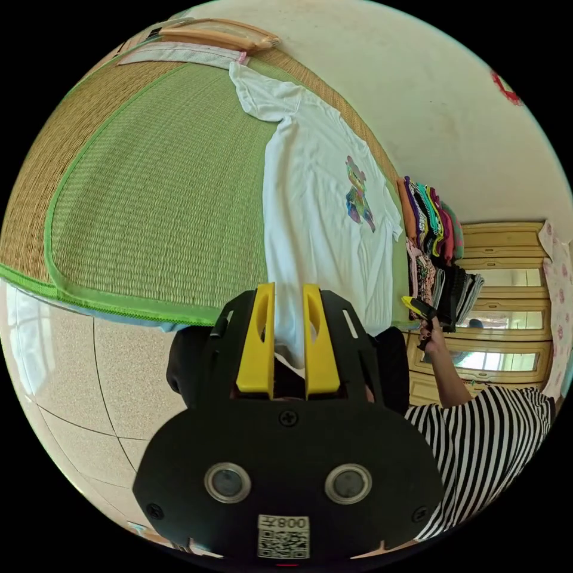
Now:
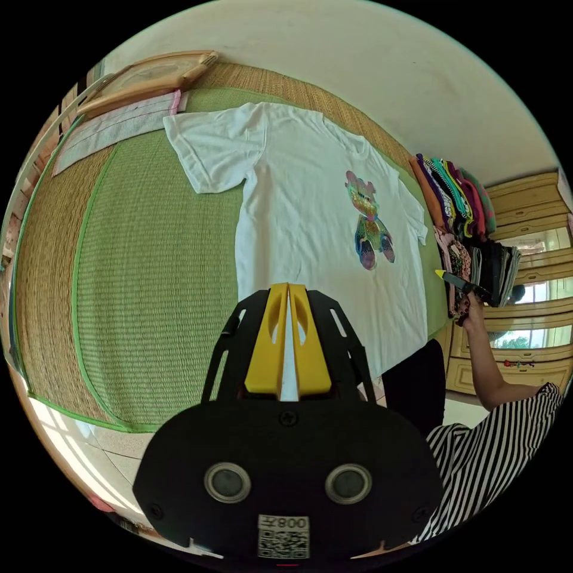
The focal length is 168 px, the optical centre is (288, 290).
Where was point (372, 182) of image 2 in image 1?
[364, 173]
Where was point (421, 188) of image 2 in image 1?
[401, 204]
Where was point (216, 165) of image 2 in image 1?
[262, 104]
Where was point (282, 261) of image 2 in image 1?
[294, 177]
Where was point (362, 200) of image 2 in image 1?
[355, 178]
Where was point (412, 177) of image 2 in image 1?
[396, 193]
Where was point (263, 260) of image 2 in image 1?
[281, 167]
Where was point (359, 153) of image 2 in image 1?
[359, 150]
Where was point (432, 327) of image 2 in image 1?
[395, 316]
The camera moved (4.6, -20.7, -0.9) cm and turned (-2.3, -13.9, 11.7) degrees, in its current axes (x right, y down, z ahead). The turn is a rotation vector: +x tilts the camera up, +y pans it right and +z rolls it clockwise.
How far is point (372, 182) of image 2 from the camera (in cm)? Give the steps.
In image 1: (364, 173)
Lens distortion: too large to triangulate
Depth: about 46.3 cm
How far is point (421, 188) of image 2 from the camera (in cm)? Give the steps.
In image 1: (401, 204)
Lens distortion: too large to triangulate
Depth: about 70.8 cm
